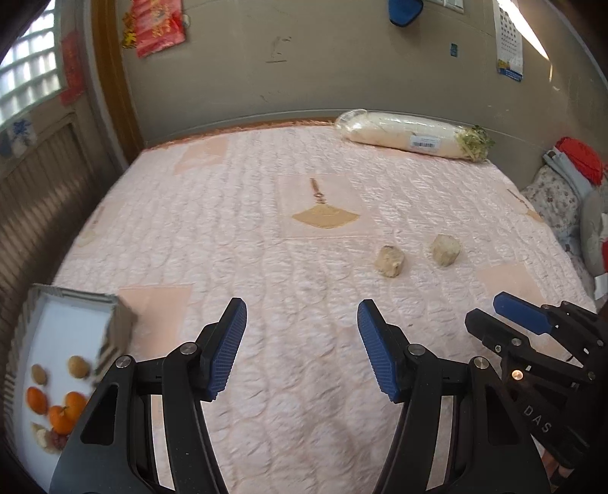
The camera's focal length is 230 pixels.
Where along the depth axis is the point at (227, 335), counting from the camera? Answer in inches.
approximately 3.4 in
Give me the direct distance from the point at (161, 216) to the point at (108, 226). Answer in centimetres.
approximately 11.3 cm
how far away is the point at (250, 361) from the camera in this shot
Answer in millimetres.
approximately 159 mm
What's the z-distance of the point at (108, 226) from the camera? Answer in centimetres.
approximately 27.9 cm
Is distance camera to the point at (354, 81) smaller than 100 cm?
yes
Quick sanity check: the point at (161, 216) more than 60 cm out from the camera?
no
